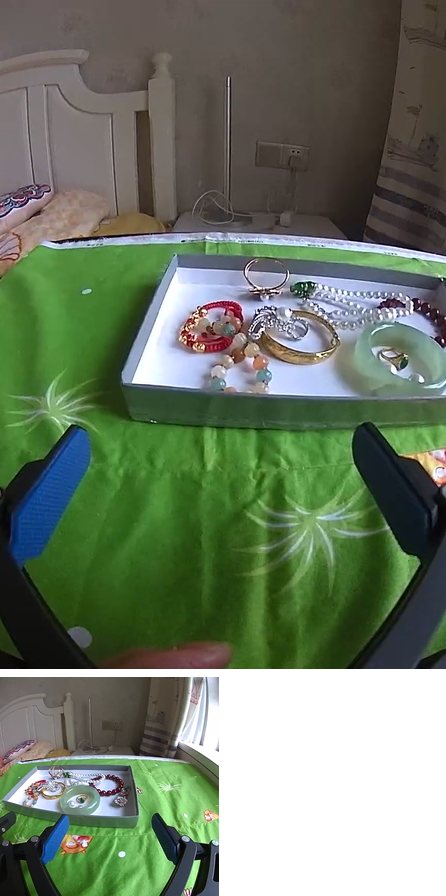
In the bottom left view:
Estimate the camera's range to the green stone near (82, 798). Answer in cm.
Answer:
22.6
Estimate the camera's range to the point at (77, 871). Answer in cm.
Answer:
11.7
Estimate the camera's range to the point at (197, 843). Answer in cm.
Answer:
6.0
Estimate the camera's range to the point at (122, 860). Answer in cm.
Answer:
13.3
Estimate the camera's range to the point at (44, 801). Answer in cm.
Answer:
22.4
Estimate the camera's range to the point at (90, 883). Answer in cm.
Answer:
10.5
